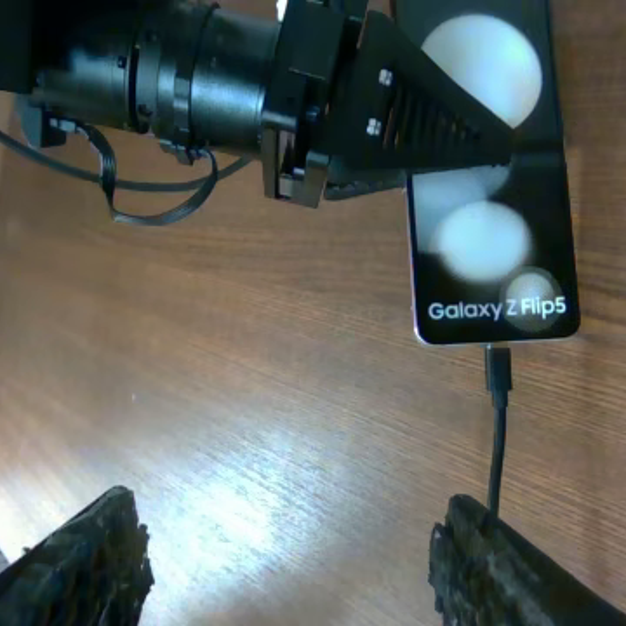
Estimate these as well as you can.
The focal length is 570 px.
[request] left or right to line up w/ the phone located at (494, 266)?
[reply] Right.
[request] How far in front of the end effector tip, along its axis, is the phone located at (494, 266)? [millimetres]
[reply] 154 millimetres.
